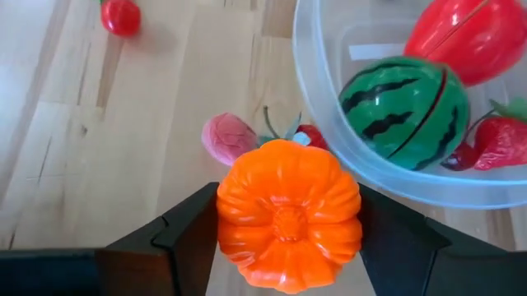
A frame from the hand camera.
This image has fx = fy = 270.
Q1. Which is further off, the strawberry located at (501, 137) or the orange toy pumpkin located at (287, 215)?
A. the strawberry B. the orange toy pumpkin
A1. A.

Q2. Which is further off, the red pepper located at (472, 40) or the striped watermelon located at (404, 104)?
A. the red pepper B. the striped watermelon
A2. A.

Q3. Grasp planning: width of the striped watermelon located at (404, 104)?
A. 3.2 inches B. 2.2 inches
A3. B.

